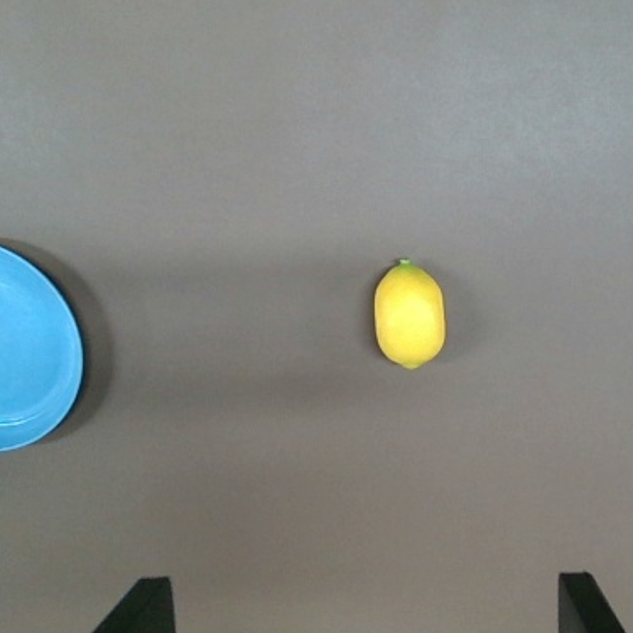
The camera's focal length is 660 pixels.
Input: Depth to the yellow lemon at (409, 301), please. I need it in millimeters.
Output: 535
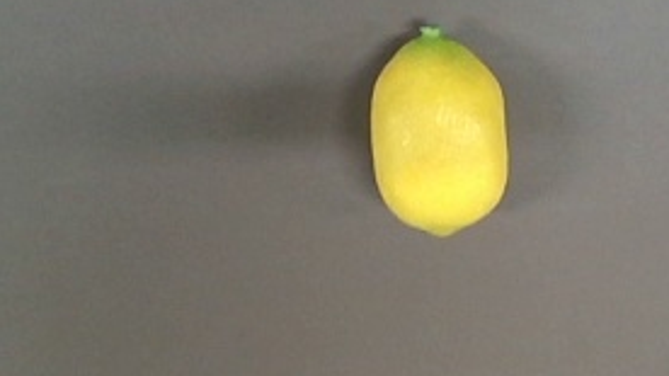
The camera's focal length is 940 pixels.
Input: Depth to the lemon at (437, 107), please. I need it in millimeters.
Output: 389
